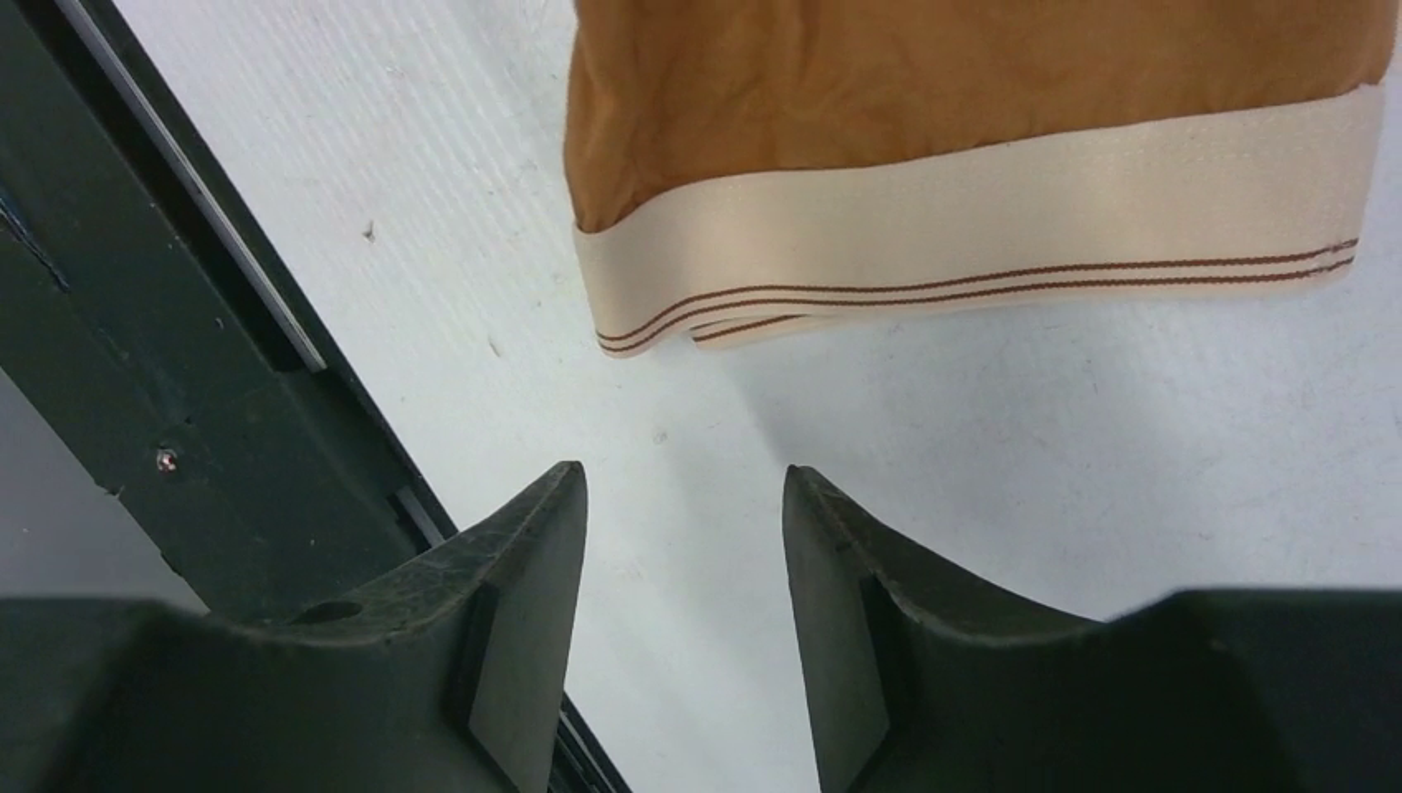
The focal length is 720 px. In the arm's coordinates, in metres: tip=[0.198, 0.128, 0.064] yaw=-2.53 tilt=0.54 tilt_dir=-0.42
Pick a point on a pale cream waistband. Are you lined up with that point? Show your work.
Pale cream waistband: at (1199, 202)
Spot straight below the gripper: (745, 381)
Offset right in the picture ≈ 0.098 m
Offset up in the picture ≈ 0.054 m
Picture right, in the arm's axes = (cos(yaw), sin(yaw)) = (cos(-2.53), sin(-2.53)) = (-0.819, -0.574)
Picture up, in the arm's axes = (-sin(yaw), cos(yaw)) = (0.574, -0.819)
Move = offset right × picture right + offset up × picture up = 0.098 × (-0.819, -0.574) + 0.054 × (0.574, -0.819) = (-0.049, -0.100) m
Target = tip + move = (0.198, 0.128) + (-0.049, -0.100) = (0.149, 0.028) m
Length of the move = √((-0.049)² + (-0.100)²) = 0.111 m
Lined up (within 0.02 m)? 0.111 ≥ 0.02, so no
